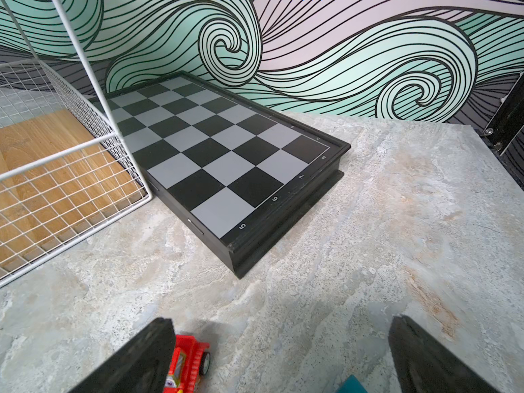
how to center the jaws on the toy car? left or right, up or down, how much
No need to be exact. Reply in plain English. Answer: That's 55 millimetres to the left and 64 millimetres down.
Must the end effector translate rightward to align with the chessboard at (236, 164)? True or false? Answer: false
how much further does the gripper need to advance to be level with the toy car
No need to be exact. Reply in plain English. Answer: Approx. 27 millimetres.
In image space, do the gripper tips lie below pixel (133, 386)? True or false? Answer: False.
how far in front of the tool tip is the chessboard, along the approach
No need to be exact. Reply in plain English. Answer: That'd be 180 millimetres.
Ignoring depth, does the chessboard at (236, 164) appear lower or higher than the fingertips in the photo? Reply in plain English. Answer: In the photo, the chessboard at (236, 164) appears higher than the fingertips.
